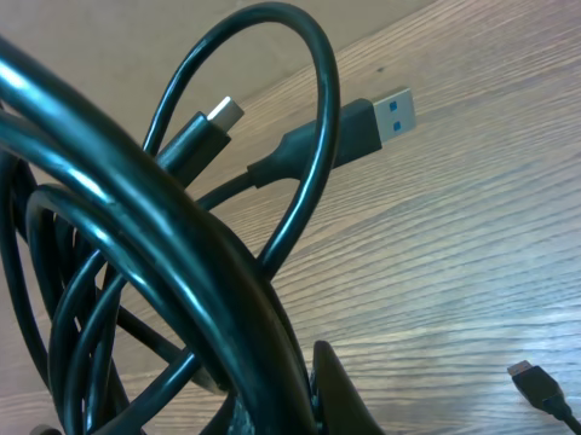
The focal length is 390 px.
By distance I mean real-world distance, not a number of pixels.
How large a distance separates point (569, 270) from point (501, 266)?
0.147ft

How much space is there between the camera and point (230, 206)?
503mm

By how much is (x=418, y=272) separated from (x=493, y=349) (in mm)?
83

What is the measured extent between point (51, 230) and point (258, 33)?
465 millimetres

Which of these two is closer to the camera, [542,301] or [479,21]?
[542,301]

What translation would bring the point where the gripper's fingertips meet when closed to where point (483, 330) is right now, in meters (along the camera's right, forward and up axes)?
(0.142, 0.195, -0.051)

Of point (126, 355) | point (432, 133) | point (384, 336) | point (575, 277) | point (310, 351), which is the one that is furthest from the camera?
point (126, 355)

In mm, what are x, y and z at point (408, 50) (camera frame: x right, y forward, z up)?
(139, 453, 197)

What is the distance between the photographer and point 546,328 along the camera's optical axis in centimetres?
26.8

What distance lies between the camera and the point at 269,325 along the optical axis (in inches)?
2.30

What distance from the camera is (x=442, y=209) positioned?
13.71 inches

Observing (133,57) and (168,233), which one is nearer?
(168,233)

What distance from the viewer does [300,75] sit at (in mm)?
541

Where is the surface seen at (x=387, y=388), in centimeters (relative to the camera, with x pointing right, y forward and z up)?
(7.8, 31.0, -13.7)

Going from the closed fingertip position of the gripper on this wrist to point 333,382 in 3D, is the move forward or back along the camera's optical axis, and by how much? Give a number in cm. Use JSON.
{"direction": "back", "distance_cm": 2.5}

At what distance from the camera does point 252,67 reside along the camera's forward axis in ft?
1.772

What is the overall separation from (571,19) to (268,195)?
13.96 inches

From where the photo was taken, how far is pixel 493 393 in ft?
0.886

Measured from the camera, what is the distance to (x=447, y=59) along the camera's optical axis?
16.36 inches

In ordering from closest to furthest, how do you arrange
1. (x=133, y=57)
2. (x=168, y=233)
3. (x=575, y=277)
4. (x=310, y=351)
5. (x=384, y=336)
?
(x=168, y=233) < (x=575, y=277) < (x=384, y=336) < (x=310, y=351) < (x=133, y=57)

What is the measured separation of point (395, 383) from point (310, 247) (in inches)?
6.15

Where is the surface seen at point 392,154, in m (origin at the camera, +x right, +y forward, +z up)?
(0.106, 0.401, 0.066)

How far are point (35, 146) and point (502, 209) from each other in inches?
13.24

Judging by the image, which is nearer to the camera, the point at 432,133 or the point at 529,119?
the point at 529,119

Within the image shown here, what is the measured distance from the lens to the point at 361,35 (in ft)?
1.644

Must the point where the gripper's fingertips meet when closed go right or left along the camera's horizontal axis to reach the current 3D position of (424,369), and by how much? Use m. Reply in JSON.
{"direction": "right", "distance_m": 0.101}

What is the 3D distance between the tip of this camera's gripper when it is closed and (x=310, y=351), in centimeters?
27.9
